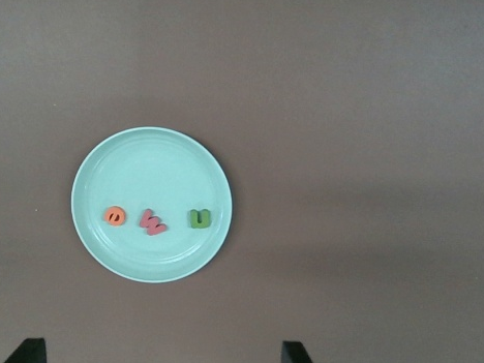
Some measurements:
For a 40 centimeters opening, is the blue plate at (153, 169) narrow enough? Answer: yes
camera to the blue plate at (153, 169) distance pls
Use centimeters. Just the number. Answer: 50.2
